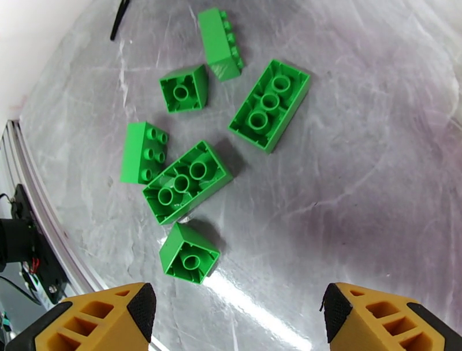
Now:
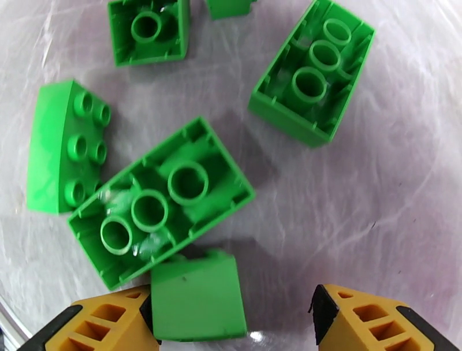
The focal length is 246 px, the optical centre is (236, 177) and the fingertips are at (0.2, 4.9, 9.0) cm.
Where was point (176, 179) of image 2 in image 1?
[194, 169]
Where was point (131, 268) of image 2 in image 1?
[170, 212]
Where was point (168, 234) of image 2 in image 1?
[189, 194]
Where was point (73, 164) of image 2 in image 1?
[146, 161]
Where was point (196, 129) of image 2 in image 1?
[202, 146]
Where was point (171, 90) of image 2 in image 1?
[198, 125]
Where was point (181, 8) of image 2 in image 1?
[196, 83]
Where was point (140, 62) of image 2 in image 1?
[180, 111]
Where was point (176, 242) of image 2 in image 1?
[192, 197]
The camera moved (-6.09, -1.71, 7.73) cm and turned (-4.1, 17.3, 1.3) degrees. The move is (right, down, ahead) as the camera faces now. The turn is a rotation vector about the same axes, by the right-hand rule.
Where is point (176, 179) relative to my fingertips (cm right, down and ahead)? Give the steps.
In image 1: (194, 169)
Lens distortion: small
With the camera's turn undone = (194, 169) rotated by (4.1, -17.3, -1.3) degrees = (110, 151)
Shift in x = 110 - 176 = -66 px
Pixels from centre = 110 - 236 = -126 px
Depth = (focal length * move right - pixels from centre * move ahead) / shift = (246 * (-6.09) - (-126) * 7.73) / (-66) = (-1498.14 - (-973.98)) / (-66) = -524.16 / (-66) = 7.9 cm
Right of the camera = (x - centre x) * depth / focal length = (176 - 236) * 7.9 / 246 = -1.9 cm
Down from the camera = (y - centre y) * depth / focal length = (179 - 177) * 7.9 / 246 = 0.1 cm
Offset = (right, down, depth) - fingertips = (-1.9, 0.1, 7.9) - (0.2, 4.9, 9.0) = (-2.1, -4.8, -1.1) cm
Between the fingers? no
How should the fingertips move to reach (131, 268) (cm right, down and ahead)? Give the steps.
In image 1: (170, 212)
Lens distortion: too large to triangulate
Depth by eye ≈ 8.1 cm
Right of the camera ≈ -3.9 cm
Down from the camera ≈ 3.4 cm
Offset = (right, down, depth) - fingertips = (-3.9, 3.4, 8.1) - (0.2, 4.9, 9.0) = (-4.1, -1.5, -0.9) cm
Between the fingers? maybe
